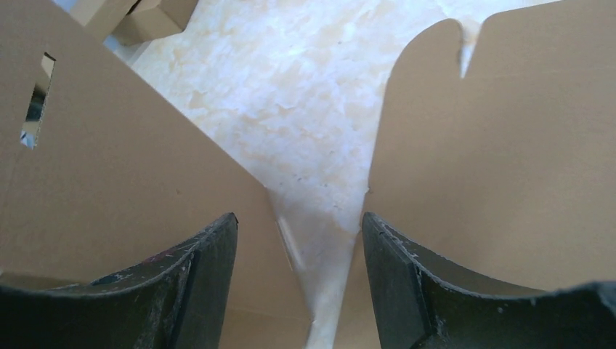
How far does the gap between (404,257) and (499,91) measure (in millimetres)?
202

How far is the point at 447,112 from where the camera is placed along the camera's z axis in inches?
9.72

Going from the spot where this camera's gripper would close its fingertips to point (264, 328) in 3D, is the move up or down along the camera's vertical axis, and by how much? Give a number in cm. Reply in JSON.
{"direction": "down", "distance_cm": 7.1}

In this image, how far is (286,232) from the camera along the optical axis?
277mm

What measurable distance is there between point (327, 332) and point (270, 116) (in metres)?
0.217

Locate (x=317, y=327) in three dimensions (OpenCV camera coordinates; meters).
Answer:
(0.007, 0.113, 0.234)

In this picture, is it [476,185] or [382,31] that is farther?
[382,31]

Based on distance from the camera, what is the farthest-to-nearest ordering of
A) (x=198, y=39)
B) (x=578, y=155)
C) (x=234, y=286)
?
(x=198, y=39), (x=578, y=155), (x=234, y=286)

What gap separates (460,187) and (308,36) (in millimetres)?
242

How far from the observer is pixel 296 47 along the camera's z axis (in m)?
0.361

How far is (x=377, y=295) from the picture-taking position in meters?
0.120

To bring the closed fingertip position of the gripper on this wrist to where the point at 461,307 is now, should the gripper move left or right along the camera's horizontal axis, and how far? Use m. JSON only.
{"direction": "right", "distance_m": 0.032}

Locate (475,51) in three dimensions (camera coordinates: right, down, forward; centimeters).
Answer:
(13.7, -10.2, 25.4)

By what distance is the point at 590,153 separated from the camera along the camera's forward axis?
7.62 inches

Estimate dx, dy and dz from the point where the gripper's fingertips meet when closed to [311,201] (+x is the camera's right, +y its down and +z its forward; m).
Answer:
(0.007, 0.002, 0.128)

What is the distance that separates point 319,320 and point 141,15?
1.693 feet

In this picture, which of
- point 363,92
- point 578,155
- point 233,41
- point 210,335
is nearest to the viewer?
point 210,335

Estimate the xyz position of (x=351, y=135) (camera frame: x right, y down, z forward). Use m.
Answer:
(0.039, -0.037, 0.282)

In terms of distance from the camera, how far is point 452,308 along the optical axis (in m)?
0.061

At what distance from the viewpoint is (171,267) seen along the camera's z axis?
3.23 inches

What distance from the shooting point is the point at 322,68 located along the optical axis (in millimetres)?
330

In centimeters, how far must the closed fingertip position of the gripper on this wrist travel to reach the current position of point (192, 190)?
7.3

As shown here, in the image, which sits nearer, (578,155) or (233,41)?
(578,155)

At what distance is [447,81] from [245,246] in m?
0.205

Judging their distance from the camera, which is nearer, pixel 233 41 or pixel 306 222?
pixel 306 222

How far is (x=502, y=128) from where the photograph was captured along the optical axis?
0.224 m

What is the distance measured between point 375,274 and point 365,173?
0.146 m
